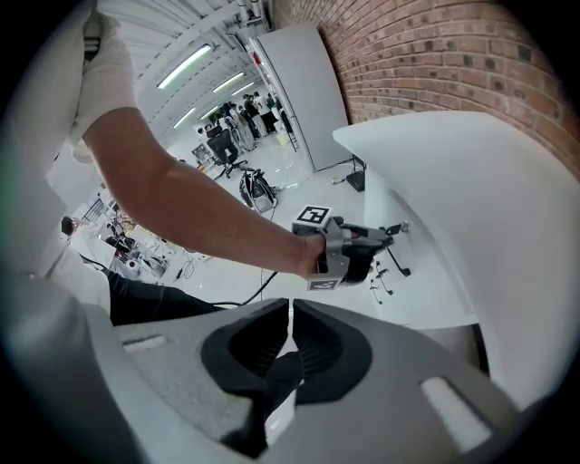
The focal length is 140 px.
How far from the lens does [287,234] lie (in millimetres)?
234

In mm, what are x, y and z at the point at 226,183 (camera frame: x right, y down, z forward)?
(-1392, -1018, 2720)

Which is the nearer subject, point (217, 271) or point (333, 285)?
point (333, 285)

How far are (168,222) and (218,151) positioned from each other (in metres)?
3.08

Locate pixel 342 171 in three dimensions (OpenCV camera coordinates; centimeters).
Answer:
(55.6, -63.5, 135.9)

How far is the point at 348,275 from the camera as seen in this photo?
22.0 centimetres

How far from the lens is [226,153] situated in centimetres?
255.0

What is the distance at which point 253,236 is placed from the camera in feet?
0.66

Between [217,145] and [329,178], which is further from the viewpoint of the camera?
[217,145]

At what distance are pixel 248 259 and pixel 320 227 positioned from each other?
0.13 meters

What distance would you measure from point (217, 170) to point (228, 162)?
0.89 metres

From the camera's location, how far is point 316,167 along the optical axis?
1.49 meters

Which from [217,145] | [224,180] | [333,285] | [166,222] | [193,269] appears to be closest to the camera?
[166,222]

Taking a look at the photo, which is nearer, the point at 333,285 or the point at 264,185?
the point at 333,285

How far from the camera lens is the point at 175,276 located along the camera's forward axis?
4.453ft

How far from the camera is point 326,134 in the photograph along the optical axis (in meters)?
1.22

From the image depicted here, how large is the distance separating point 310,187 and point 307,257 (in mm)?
1289

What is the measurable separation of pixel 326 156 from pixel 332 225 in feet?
4.81

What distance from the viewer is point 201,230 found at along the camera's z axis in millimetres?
173

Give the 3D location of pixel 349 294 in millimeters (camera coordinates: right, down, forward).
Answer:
(313, 343, 658)

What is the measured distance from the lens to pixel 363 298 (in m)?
0.61

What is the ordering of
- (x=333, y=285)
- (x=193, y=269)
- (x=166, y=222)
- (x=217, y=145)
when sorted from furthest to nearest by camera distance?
(x=217, y=145), (x=193, y=269), (x=333, y=285), (x=166, y=222)

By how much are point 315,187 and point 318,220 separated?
122.8 centimetres
